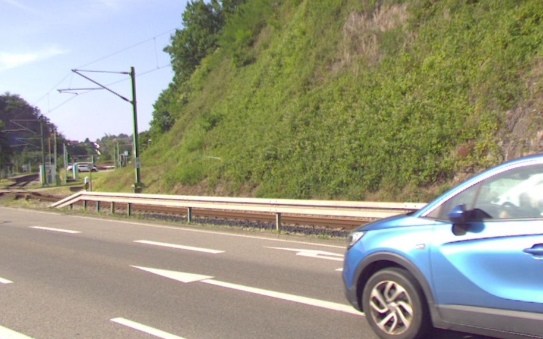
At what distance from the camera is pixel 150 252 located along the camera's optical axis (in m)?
11.6

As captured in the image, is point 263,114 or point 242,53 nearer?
point 263,114

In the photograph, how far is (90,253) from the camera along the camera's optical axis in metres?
11.5

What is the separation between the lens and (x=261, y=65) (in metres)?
42.6

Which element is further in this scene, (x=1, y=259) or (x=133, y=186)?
(x=133, y=186)

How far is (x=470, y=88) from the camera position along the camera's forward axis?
1926cm

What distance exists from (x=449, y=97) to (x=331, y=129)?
16.9 feet

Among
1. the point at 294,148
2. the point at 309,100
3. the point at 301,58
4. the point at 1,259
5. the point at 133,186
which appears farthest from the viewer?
the point at 133,186

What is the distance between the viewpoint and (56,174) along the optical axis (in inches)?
2566

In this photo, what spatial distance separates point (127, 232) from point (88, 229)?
8.12 feet

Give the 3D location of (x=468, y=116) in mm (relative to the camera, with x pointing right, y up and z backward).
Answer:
(6342, 1650, -18672)

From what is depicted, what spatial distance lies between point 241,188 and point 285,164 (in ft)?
9.30

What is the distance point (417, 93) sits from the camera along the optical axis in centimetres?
2092

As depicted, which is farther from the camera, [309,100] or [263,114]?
[263,114]

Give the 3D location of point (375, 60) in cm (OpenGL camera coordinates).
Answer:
(469, 476, -2630)

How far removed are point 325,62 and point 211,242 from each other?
56.8ft

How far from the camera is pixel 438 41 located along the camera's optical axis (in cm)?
2197

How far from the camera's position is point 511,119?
16636 millimetres

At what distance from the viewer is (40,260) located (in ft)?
35.6

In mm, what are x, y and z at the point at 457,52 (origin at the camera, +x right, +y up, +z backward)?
(6471, 3958, -20239)

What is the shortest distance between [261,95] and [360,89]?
44.4ft

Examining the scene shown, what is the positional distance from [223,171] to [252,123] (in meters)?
5.72

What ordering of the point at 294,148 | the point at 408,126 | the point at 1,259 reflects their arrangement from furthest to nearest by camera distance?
1. the point at 294,148
2. the point at 408,126
3. the point at 1,259
